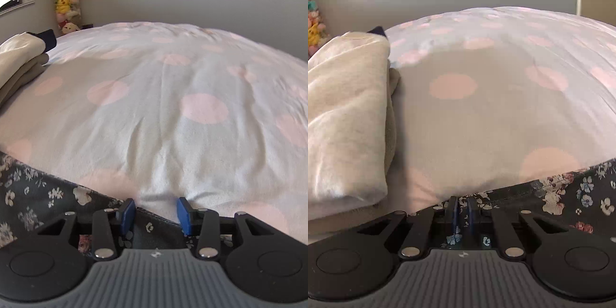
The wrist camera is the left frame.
How much further from the camera does the spot at <53, 43> appear to be than the spot at <132, 156>, in m?
0.195
How much further from the camera does the bedspread near <183, 107> appear to be than the spot at <248, 253>, in m?
0.182
How much further from the camera does the spot at <102, 42> appear to be than the spot at <303, 161>, in m?
0.287
